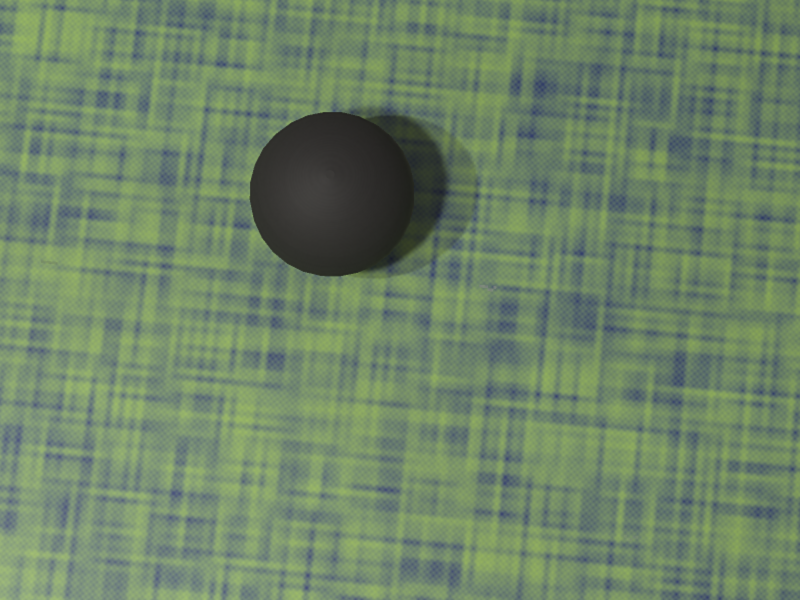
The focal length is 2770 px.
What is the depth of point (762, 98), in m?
0.66
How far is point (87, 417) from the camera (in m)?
0.65
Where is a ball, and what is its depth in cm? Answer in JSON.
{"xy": [332, 194], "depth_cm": 61.6}
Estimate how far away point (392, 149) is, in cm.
62.7
